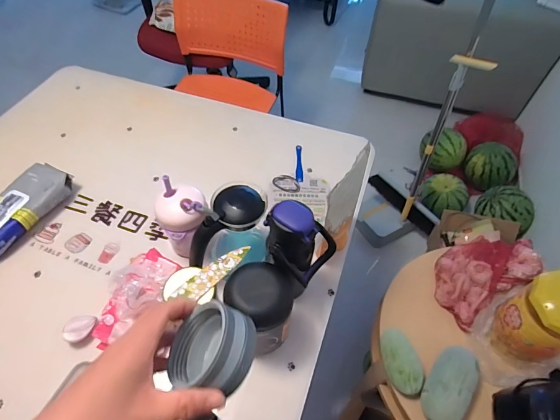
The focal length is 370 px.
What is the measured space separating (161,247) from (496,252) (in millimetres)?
869

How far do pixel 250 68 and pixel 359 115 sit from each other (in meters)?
0.72

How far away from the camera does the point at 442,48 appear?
1721 mm

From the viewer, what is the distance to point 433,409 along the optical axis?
791 millimetres

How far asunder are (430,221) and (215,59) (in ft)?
3.67

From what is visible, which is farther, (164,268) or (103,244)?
(103,244)

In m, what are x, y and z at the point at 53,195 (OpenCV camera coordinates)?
(-0.495, -0.031, 0.787)

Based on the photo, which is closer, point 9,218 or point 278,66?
point 9,218

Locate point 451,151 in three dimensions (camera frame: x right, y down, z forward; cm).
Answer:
(79.2, -27.3, 171.6)

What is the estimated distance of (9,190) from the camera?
79.4 cm

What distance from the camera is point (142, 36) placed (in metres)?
1.67

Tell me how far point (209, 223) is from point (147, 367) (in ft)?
1.21

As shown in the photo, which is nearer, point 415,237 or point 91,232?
point 91,232

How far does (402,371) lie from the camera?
816 millimetres

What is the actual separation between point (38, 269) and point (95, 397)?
24.55 inches

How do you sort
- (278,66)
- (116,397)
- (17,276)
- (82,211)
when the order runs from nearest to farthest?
(116,397), (17,276), (82,211), (278,66)

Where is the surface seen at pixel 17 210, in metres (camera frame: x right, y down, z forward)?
(-0.552, 0.001, 0.758)

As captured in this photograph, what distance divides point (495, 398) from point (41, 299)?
997mm

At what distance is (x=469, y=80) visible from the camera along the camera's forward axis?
193.5 centimetres

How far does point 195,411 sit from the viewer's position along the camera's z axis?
0.25 metres

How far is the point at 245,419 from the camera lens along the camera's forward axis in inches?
22.95

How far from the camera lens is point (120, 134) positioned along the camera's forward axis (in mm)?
975

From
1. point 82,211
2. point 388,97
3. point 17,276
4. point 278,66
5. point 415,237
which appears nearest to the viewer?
point 17,276
